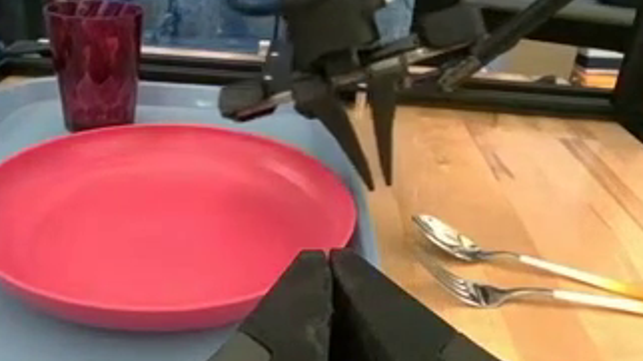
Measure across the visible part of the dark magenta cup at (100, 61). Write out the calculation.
Actual size ≈ 7.5 cm
Opposite edges: (57, 68), (138, 56)
Size in pixels = √((138 − 57)² + (68 − 56)²) = 82 px
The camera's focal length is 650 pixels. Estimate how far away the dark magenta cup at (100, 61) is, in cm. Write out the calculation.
Depth = focal length × actual size / size in pixels = 650 × 7.5 / 82 = 59.5 cm
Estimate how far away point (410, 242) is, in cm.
48.7
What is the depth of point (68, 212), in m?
0.479
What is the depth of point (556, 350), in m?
0.381
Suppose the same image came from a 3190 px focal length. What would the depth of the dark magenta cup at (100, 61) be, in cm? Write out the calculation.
Depth = focal length × actual size / size in pixels = 3190 × 7.5 / 82 = 291.8 cm
